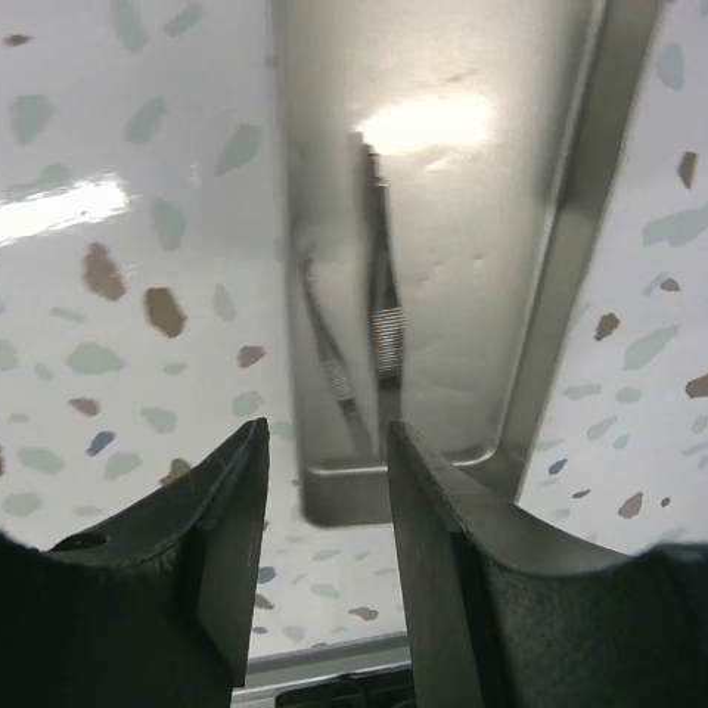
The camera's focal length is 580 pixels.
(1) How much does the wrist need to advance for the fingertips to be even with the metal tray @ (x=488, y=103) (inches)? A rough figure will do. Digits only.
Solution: 3
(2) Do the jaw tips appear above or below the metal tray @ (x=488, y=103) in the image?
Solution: below
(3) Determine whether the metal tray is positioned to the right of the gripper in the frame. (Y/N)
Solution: Y
